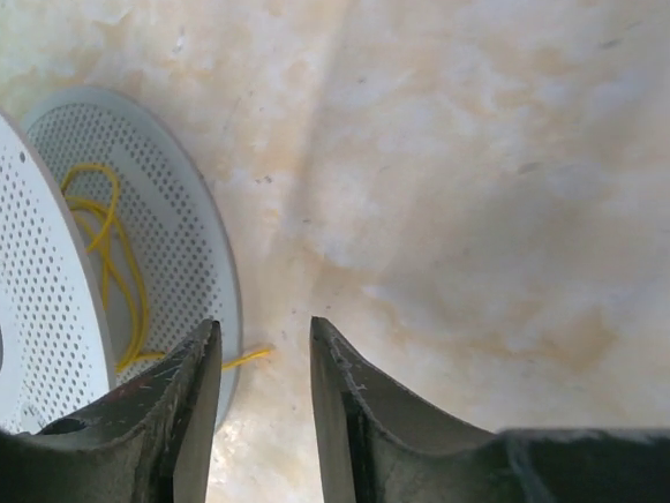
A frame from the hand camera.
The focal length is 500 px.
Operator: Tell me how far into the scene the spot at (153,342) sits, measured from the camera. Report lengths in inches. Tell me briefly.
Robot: Looks like 9.3 inches.
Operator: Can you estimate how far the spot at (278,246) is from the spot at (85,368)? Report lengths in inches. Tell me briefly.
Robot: Around 3.1 inches.
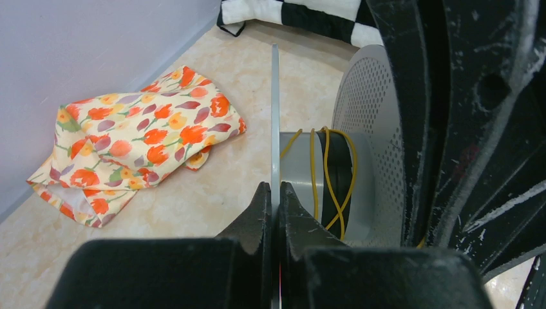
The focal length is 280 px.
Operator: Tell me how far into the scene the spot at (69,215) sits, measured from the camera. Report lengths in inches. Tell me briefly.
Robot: Looks like 18.4 inches.
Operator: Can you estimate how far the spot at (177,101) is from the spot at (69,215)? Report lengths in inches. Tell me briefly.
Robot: Around 10.6 inches.
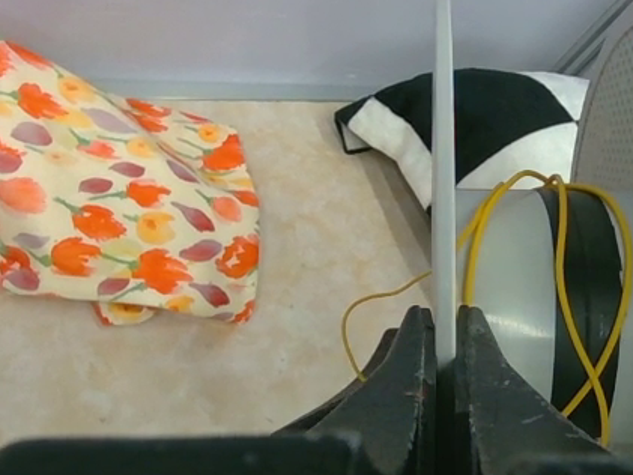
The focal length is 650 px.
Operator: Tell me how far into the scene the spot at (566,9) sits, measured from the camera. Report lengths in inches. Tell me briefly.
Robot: Looks like 32.7 inches.
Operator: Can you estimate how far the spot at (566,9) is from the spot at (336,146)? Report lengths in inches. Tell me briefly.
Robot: Around 14.9 inches.
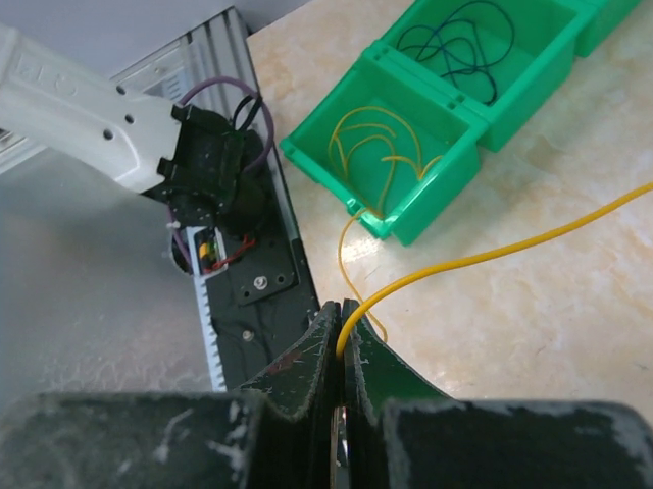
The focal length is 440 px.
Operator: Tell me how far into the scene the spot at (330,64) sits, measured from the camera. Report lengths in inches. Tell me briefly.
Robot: Looks like 20.2 inches.
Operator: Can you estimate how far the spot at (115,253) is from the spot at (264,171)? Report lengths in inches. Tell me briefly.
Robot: Around 8.6 inches.
